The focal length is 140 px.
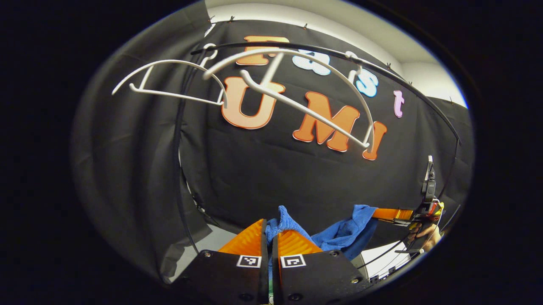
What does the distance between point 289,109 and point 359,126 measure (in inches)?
16.41

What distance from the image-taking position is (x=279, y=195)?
2.854 feet

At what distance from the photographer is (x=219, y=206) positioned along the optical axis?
38.94 inches

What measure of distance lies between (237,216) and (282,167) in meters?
0.649

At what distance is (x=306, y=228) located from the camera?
0.951 meters

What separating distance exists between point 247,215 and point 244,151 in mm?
613

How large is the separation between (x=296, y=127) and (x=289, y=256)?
2.235 ft

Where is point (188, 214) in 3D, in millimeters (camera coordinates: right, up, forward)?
(-645, -535, 814)

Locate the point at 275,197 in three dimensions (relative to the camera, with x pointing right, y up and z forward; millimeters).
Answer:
(28, -328, 878)

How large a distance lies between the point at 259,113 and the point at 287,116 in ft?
0.484

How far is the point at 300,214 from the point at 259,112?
33.07 inches

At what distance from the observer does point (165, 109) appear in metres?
0.521

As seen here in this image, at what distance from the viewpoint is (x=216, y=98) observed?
0.697m

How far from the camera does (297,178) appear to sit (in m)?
0.805

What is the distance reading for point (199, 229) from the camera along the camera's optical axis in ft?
2.971

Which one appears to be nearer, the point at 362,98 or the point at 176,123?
the point at 362,98

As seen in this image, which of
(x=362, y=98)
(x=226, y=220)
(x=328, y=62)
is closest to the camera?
(x=362, y=98)

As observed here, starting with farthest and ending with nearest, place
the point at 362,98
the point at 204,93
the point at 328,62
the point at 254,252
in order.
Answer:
1. the point at 204,93
2. the point at 328,62
3. the point at 362,98
4. the point at 254,252

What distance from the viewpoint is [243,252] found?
74 millimetres

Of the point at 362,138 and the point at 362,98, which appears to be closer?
the point at 362,98

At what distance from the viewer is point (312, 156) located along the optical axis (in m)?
0.741

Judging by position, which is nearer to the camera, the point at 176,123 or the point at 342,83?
the point at 176,123

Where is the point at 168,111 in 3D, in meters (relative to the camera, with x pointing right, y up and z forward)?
(-0.562, 0.269, 0.552)
